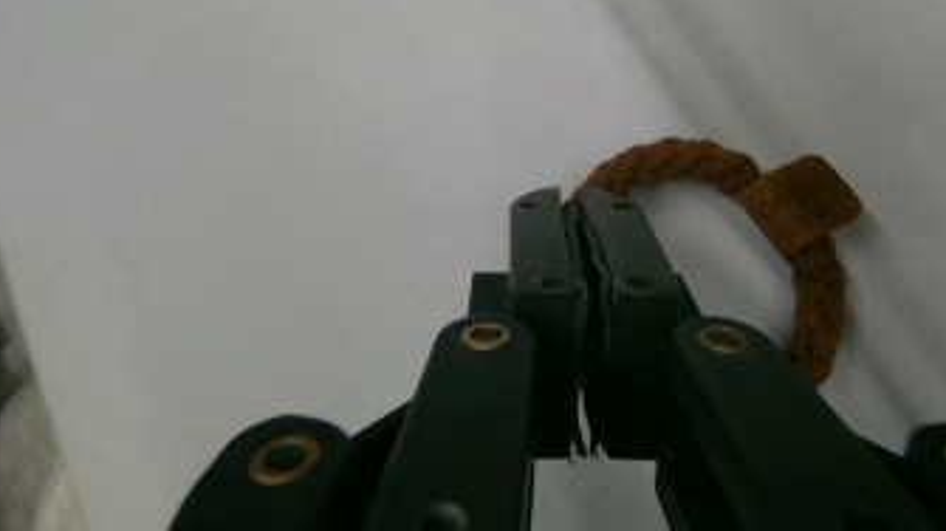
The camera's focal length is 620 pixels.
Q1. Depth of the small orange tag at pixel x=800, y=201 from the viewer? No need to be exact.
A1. The camera is 0.11 meters from the small orange tag at pixel x=800, y=201.

